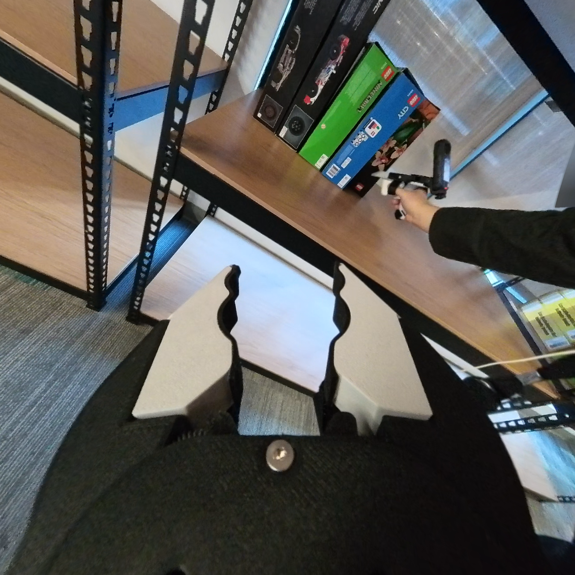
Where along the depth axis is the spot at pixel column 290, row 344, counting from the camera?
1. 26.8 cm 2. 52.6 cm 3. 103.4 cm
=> 3.
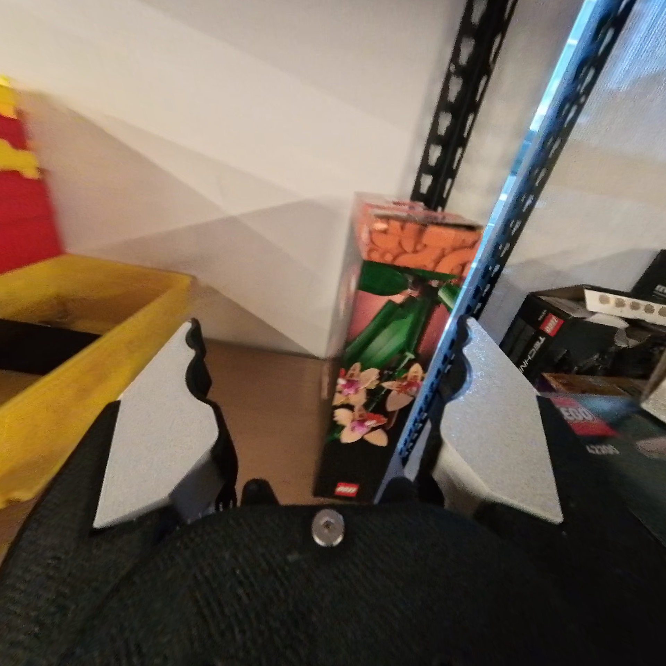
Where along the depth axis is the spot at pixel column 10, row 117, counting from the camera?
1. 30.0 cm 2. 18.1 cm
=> 1.
